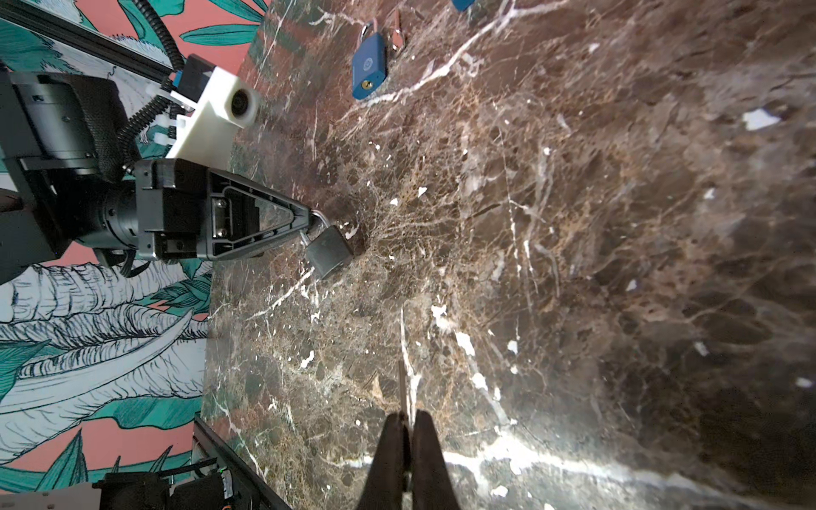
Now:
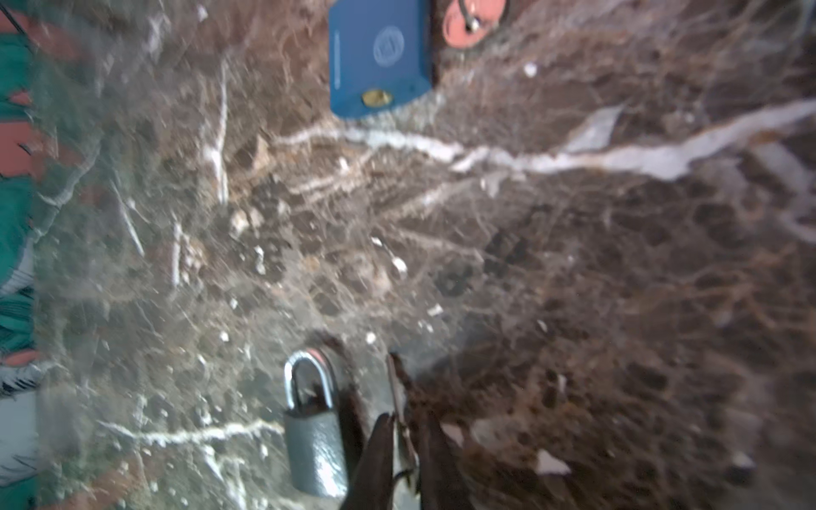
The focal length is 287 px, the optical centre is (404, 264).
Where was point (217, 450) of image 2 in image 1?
[306, 284]
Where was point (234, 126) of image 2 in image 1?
[320, 125]
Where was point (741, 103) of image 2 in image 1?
[458, 45]
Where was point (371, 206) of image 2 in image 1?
[368, 130]
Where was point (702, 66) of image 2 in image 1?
[450, 39]
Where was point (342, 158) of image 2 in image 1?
[359, 116]
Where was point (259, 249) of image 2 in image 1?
[328, 173]
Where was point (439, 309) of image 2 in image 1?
[389, 156]
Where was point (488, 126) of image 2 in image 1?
[402, 81]
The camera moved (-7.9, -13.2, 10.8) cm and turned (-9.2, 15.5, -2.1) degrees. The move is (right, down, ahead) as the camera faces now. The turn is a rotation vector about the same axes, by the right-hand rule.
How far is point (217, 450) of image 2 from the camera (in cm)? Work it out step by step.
Same point in image 1: (306, 284)
Lens distortion: small, but non-square pixels can throw off triangulation
Estimated depth ≈ 16.4 cm
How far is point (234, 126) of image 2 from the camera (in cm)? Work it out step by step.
Same point in image 1: (320, 125)
Lens distortion: small, but non-square pixels can throw off triangulation
Estimated depth ≈ 15.3 cm
